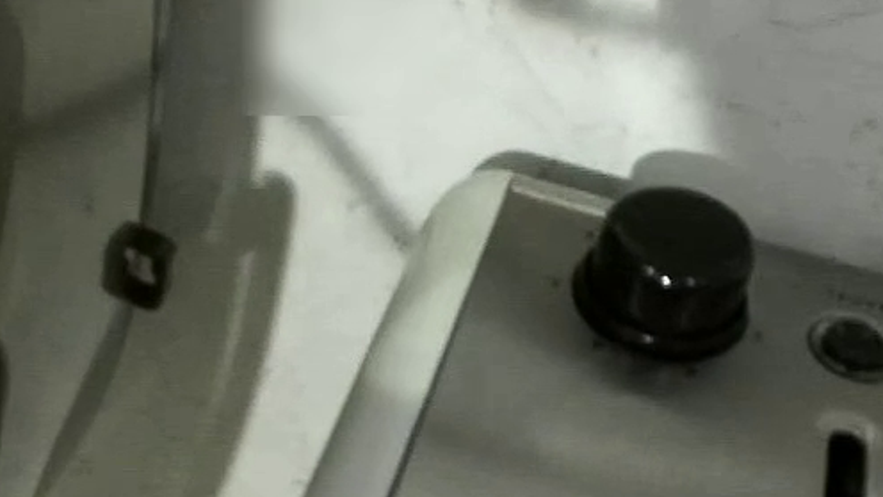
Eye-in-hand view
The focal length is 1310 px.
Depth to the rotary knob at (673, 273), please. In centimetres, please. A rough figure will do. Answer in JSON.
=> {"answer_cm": 20}
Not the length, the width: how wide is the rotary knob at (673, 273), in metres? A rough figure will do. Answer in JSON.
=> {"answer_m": 0.03}
